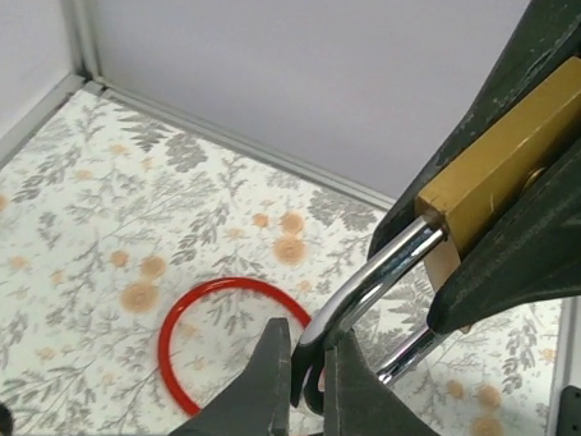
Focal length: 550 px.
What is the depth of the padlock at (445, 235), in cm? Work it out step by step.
Actual span ≈ 1.6 cm
Edge pixels: (415, 208), (465, 254)
Apparent span = √((465 − 415)² + (254 − 208)²) = 68 px
Distance from the camera = focal length × actual span ÷ apparent span = 550 × 1.6 ÷ 68 = 12.9 cm
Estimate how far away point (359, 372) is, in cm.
10.1
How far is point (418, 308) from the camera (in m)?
0.665
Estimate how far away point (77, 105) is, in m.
0.730
